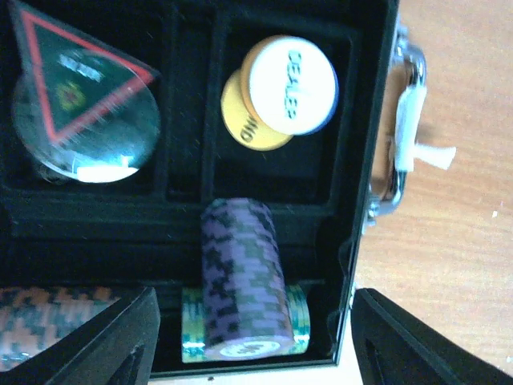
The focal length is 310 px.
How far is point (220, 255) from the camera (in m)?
0.148
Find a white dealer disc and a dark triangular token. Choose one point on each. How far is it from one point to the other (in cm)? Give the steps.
White dealer disc: at (292, 76), depth ≈ 16.3 cm
Dark triangular token: at (90, 78), depth ≈ 15.2 cm
Gap across the image ≈ 10.0 cm
Depth gap = 16.3 - 15.2 = 1.1 cm
Straight-line distance = √(gap across the image² + depth gap²) = √(10.0² + 1.1²) = 10.1 cm
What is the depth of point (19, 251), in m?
0.164
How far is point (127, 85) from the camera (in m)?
0.155
